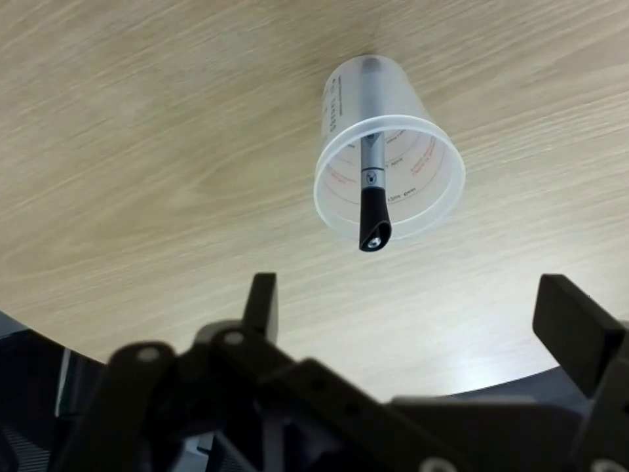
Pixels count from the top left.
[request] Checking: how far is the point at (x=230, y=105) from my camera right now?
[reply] 14.3 inches.
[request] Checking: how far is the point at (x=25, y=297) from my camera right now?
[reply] 20.3 inches.
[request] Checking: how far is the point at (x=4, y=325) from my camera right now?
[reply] 60.5 inches.
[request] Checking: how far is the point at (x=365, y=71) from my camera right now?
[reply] 12.7 inches.
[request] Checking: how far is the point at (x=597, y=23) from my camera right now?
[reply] 13.2 inches.
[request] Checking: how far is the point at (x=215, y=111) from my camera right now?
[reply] 14.5 inches.
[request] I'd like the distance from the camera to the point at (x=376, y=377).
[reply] 27.1 inches.
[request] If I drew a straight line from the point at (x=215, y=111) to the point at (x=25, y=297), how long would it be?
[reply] 12.6 inches.
